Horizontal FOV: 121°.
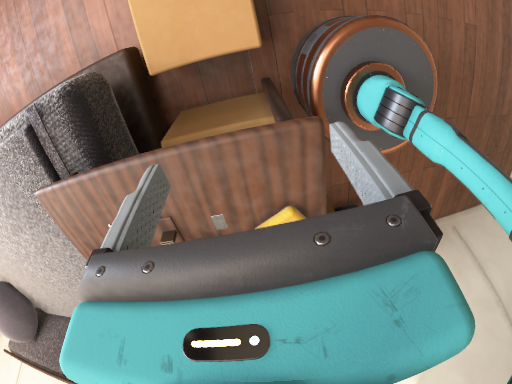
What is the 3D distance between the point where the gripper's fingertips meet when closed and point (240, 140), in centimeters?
37.0

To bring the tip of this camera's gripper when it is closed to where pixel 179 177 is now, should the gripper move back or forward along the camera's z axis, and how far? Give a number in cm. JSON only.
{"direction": "forward", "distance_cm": 40.7}

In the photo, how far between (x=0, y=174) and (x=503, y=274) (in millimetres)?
3409

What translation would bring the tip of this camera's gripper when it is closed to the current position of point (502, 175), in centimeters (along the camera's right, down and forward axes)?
(48.1, -0.9, 13.9)

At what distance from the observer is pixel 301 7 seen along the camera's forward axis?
914 millimetres

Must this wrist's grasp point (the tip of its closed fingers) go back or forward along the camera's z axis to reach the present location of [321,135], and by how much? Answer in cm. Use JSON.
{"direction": "forward", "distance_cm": 36.1}

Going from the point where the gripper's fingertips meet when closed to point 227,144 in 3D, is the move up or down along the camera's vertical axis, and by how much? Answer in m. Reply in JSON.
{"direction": "up", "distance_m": 0.080}

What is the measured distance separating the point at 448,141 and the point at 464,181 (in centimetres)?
9.9

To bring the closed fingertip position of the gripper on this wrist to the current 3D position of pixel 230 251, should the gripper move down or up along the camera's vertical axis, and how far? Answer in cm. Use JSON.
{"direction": "down", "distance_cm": 3.9}

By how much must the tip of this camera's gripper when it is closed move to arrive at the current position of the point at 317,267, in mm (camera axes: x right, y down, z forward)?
(22, 41, -97)

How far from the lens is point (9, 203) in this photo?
70.9 cm

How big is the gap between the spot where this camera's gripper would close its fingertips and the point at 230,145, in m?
0.376

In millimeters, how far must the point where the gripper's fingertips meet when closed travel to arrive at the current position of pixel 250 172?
411

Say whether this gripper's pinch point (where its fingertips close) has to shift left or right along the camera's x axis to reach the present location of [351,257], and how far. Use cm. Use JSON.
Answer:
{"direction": "right", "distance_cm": 3.0}

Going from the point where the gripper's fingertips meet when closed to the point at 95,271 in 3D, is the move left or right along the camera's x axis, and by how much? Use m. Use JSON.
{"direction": "left", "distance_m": 0.048}

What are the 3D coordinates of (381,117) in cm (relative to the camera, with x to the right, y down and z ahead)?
(36.5, -21.7, 61.5)

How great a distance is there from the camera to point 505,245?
4.593 feet

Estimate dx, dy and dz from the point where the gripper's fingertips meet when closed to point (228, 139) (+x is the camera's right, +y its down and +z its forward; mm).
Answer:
(-52, -90, 358)

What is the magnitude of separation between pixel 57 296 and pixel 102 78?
5.187 ft

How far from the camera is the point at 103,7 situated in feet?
2.634
